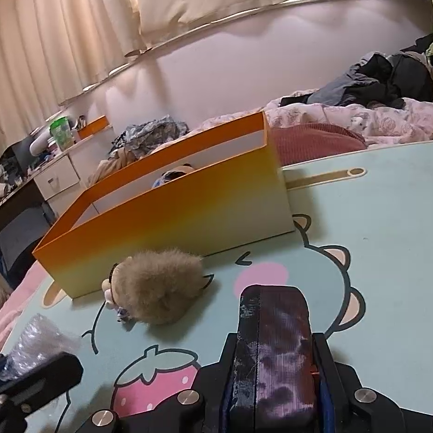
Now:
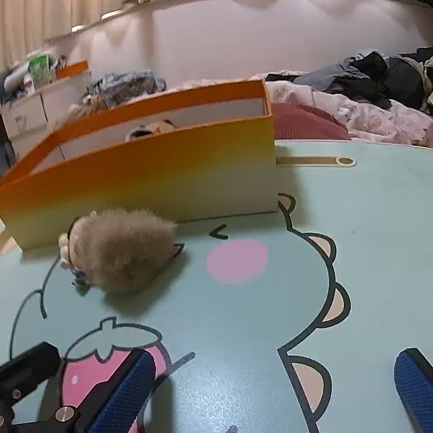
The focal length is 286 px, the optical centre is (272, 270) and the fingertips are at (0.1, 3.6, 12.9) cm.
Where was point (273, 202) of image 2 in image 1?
[289, 224]
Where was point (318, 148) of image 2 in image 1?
[329, 165]
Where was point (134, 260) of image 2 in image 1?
[167, 293]
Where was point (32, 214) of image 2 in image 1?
[76, 266]
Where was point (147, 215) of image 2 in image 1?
[175, 253]
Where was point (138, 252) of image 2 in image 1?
[168, 285]
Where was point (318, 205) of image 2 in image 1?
[333, 218]
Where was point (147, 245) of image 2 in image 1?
[176, 278]
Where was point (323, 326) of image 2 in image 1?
[340, 329]
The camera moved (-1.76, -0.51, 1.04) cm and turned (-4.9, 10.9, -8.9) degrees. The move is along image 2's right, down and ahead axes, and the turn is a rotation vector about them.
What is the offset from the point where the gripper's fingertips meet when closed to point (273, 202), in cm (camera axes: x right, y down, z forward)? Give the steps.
Match in image 1: (289, 224)
Lens distortion: small
Without the rotation = (289, 224) rotated by (4.9, -10.9, 8.9) degrees = (243, 197)
Shift in x = 243 - 273 = -30 px
Pixels from centre = 243 - 272 = -29 px
Depth = (focal length * move right - pixels from centre * move ahead) / shift = (286 * (-1.76) - (-29) * 1.04) / (-30) = (-503.36 - (-30.16)) / (-30) = -473.2 / (-30) = 15.8 cm
Right of the camera = (x - centre x) * depth / focal length = (273 - 272) * 15.8 / 286 = 0.1 cm
Down from the camera = (y - centre y) * depth / focal length = (202 - 270) * 15.8 / 286 = -3.8 cm
Offset = (right, down, depth) - fingertips = (0.1, -3.8, 15.8) - (0.1, 3.6, 12.9) = (0.0, -7.4, 2.9) cm
Would the fingertips close on that exact spot? no
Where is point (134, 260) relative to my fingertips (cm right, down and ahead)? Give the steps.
Match in image 1: (167, 293)
Lens distortion: too large to triangulate
Depth by eye ≈ 12.8 cm
Right of the camera ≈ -6.7 cm
Down from the camera ≈ -0.5 cm
Offset = (right, down, depth) - fingertips = (-6.7, -0.5, 12.8) - (0.1, 3.6, 12.9) = (-6.8, -4.1, -0.1) cm
Would the fingertips close on that exact spot? no
